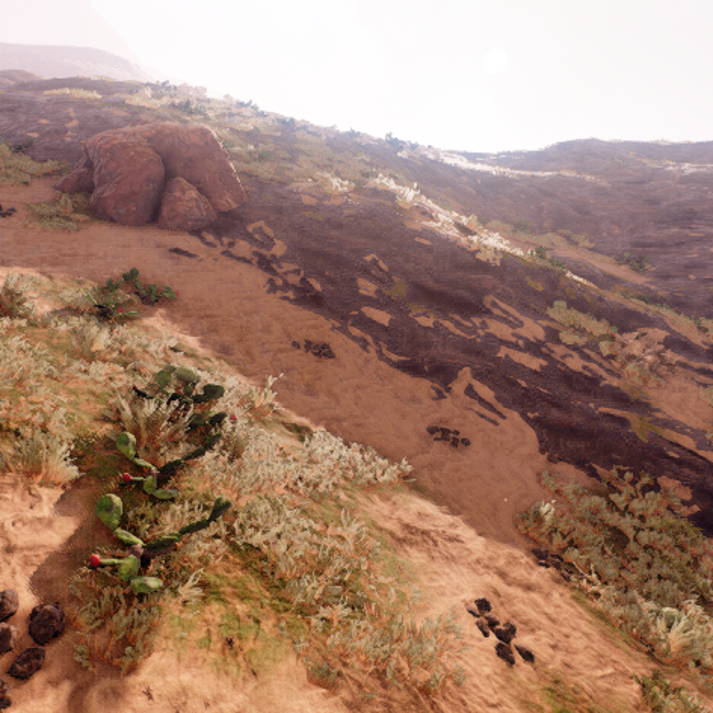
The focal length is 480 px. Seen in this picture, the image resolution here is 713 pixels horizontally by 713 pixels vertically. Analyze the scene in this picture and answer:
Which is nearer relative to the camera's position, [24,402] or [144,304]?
[24,402]

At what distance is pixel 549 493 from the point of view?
6.53 m

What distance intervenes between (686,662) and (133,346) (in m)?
6.27

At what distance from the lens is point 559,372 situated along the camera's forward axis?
9.35m

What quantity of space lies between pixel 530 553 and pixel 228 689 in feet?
11.9

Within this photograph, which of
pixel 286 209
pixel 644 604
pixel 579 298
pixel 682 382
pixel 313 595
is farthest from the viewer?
pixel 286 209

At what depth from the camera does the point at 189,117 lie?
19.3 meters

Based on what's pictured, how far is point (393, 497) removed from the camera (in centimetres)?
503

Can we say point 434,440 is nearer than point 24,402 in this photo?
No

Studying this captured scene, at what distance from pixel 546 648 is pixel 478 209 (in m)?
20.7

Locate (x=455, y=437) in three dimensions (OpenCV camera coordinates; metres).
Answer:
(1.45, 1.17, 7.11)

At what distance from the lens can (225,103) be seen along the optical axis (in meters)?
24.6

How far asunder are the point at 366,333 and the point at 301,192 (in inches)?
262

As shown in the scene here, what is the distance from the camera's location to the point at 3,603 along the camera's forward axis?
2263mm

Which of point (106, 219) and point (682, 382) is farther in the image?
point (106, 219)

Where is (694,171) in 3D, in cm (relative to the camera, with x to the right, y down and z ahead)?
(1834, -1009, 2619)

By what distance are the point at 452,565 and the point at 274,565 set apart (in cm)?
176

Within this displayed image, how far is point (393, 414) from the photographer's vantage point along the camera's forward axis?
284 inches

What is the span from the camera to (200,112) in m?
19.7

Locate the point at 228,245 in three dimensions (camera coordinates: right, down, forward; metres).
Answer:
(-2.96, -2.59, 11.14)

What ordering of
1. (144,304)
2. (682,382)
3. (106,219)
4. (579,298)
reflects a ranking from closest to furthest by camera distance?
(144,304)
(682,382)
(106,219)
(579,298)

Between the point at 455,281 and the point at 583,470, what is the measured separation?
5.58 metres

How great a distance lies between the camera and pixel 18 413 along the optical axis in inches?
150
